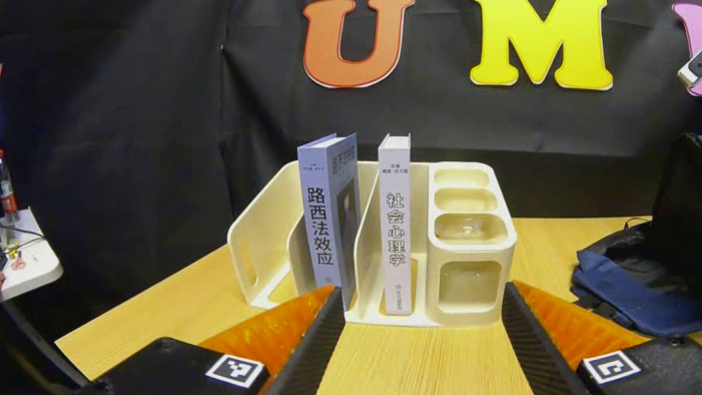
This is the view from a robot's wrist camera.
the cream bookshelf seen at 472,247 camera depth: 29.1 cm
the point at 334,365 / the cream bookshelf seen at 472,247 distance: 20.3 cm
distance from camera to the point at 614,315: 26.9 cm
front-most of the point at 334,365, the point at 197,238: The point at 334,365
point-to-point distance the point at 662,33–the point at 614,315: 72.1 cm
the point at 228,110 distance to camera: 85.3 cm
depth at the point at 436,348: 30.6 cm
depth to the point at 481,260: 29.1 cm
